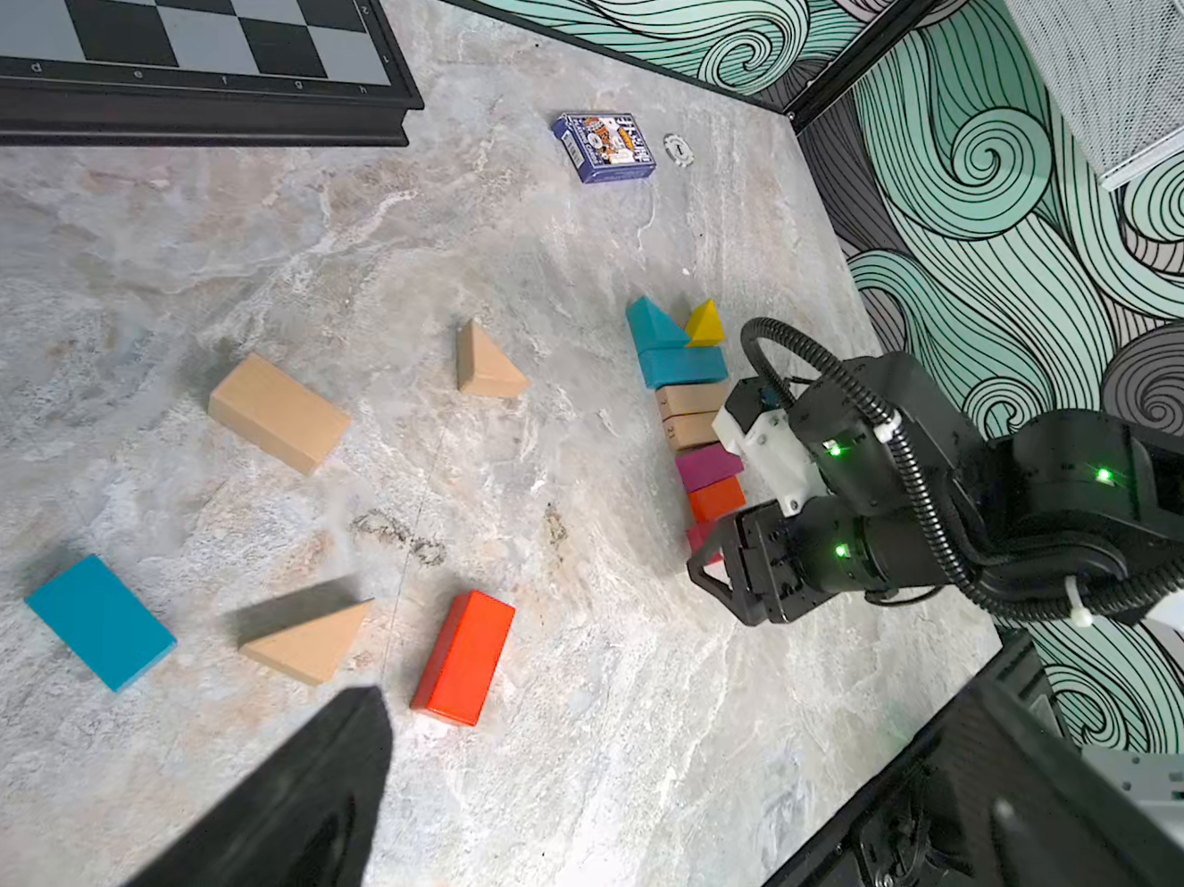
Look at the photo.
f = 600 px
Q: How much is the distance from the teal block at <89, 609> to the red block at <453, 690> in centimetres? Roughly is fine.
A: 16
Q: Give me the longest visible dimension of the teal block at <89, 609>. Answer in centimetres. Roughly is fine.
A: 5
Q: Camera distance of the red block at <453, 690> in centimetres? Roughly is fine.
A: 31
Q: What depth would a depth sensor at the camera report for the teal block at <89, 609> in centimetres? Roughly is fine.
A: 25
